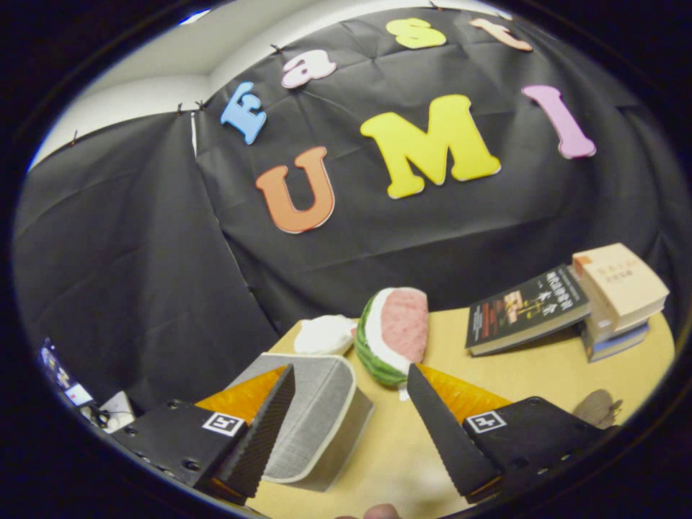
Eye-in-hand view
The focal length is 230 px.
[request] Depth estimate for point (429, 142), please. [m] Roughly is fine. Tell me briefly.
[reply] The estimated depth of point (429, 142) from the camera is 0.56 m.
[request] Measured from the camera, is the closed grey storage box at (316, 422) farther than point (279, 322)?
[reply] no
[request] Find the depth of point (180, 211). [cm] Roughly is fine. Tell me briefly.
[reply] The z-distance from the camera to point (180, 211) is 81 cm.
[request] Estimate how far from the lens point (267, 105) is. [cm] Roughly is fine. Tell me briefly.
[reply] Point (267, 105) appears at a camera distance of 72 cm.
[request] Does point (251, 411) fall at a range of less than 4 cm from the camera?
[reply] no
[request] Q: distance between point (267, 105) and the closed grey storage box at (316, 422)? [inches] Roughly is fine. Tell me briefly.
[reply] The Euclidean distance from point (267, 105) to the closed grey storage box at (316, 422) measures 44 in.
